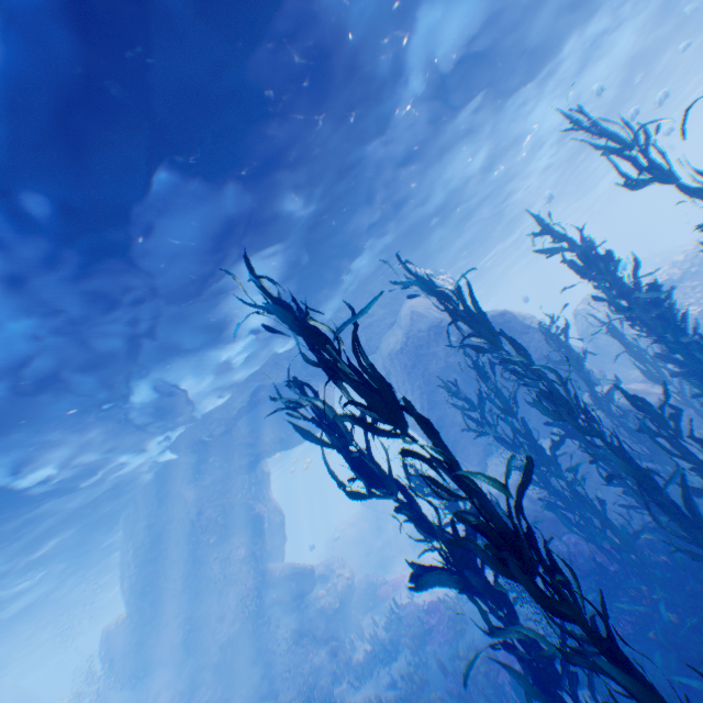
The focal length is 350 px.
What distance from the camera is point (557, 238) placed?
307 inches

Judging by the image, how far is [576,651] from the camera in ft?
9.09

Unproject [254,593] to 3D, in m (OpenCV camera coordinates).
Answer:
(-4.94, 12.32, 17.88)

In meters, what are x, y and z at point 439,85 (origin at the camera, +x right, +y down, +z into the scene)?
(2.46, -7.41, 9.77)

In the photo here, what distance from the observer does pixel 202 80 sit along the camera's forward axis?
5.95m

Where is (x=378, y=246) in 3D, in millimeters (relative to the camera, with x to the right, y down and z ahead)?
(1153, -4493, 15055)

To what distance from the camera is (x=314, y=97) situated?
755 centimetres

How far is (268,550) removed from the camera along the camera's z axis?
69.1ft

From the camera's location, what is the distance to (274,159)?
812 centimetres

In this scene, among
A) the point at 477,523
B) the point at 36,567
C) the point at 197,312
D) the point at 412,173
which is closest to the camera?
the point at 477,523

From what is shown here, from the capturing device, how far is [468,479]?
3.17 m

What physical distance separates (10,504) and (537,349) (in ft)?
62.7

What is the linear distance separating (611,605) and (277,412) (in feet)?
51.6

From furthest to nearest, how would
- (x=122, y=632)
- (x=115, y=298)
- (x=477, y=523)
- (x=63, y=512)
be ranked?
(x=122, y=632)
(x=63, y=512)
(x=115, y=298)
(x=477, y=523)

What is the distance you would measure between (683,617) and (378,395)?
7.99 metres

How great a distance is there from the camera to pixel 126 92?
5410 mm

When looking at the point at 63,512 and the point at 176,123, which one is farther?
the point at 63,512

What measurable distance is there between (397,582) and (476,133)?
21.9m

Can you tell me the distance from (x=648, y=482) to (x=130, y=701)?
26.9 m

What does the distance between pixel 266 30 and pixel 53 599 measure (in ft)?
118

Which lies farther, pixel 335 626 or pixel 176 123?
pixel 335 626

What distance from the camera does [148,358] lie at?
1083 centimetres
